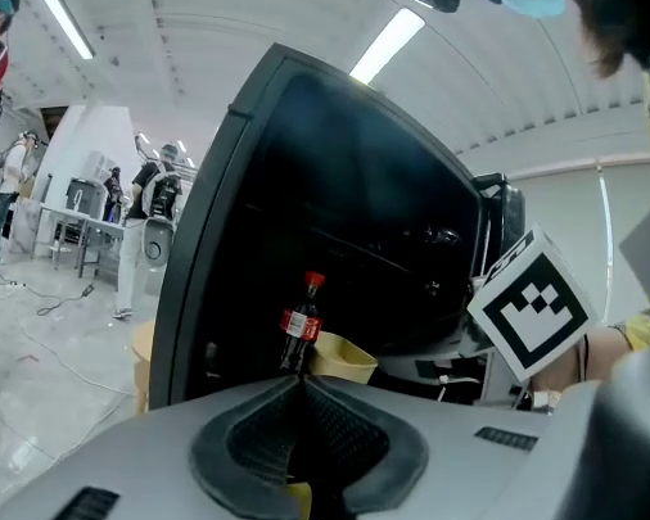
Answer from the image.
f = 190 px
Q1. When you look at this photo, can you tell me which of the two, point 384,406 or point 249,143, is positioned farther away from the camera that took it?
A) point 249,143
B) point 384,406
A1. A) point 249,143

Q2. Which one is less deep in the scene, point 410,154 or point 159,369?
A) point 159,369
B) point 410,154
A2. A) point 159,369

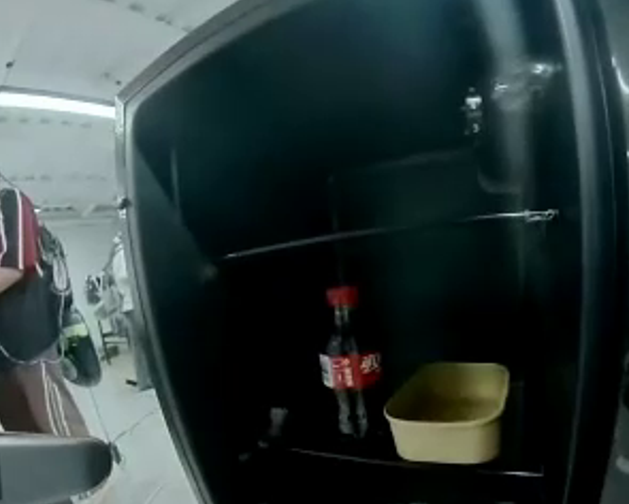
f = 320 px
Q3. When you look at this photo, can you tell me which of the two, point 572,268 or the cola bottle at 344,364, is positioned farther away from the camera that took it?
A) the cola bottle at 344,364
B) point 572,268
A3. A) the cola bottle at 344,364

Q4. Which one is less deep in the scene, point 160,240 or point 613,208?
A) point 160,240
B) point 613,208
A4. B) point 613,208

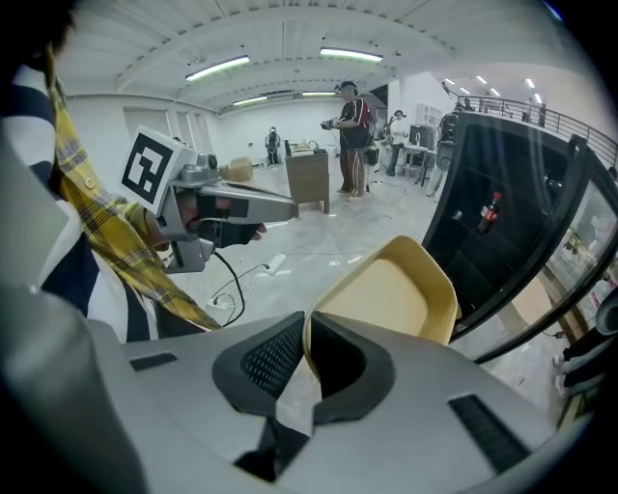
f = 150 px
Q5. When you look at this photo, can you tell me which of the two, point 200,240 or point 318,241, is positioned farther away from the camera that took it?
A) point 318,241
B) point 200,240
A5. A) point 318,241

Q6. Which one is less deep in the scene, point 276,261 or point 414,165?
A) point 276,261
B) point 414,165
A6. A) point 276,261

